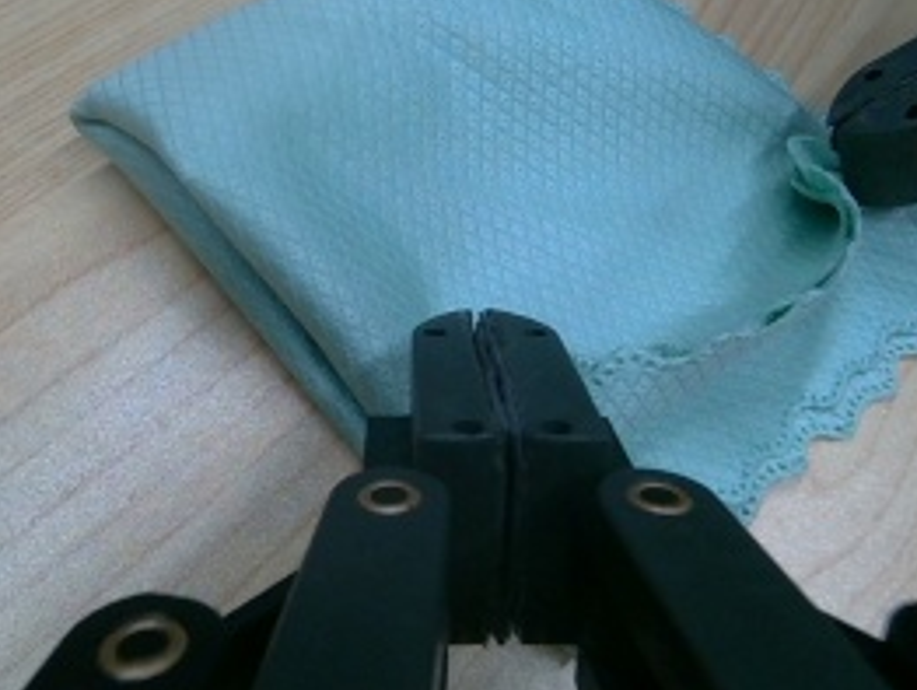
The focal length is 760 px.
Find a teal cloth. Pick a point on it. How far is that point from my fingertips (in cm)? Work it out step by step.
Where the fingertips would meet: pixel (467, 384), depth: about 11.4 cm
Teal cloth: pixel (456, 131), depth: about 12.0 cm
Ahead = object depth - fingertip depth = 12.0 - 11.4 = 0.6 cm
Right of the fingertips: about -0.1 cm
Down from the fingertips: about -3.9 cm
Total distance = sqrt(ahead^2 + right^2 + down^2) = sqrt(0.6^2 + (-0.1)^2 + (-3.9)^2) = 3.9 cm
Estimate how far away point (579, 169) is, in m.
0.129
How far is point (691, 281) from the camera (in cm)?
12.6
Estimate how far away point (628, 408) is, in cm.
10.4
